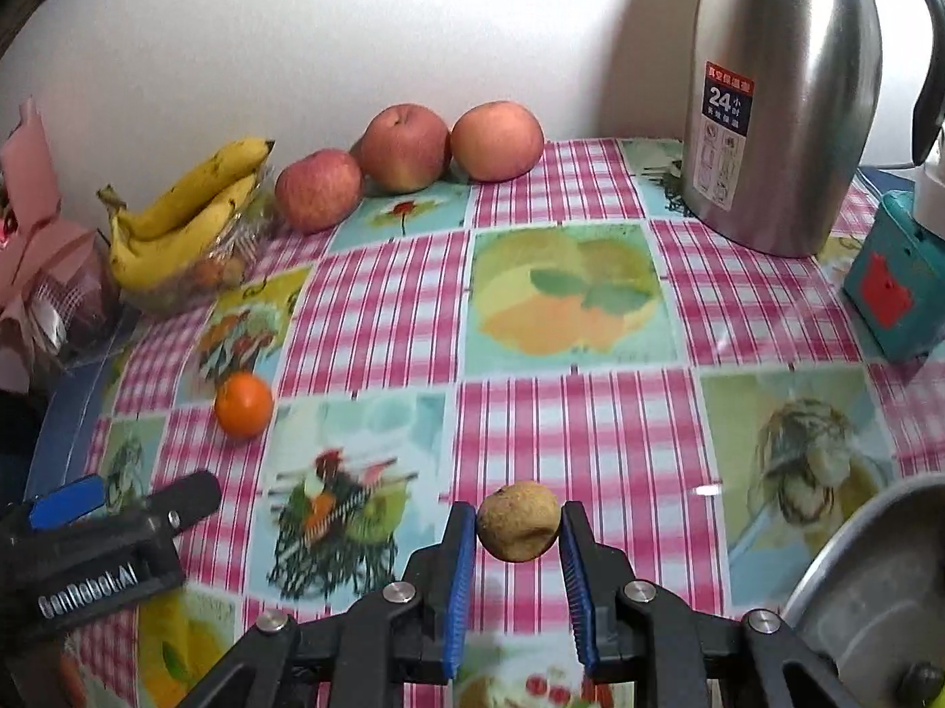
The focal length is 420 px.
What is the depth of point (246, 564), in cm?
18.9
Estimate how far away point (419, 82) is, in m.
0.27
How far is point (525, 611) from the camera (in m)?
0.16
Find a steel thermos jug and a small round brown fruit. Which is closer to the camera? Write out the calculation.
Steel thermos jug: pixel (783, 98), depth ≈ 14.0 cm
Small round brown fruit: pixel (519, 530), depth ≈ 11.2 cm
Depths: 11.2 < 14.0
Closer: small round brown fruit
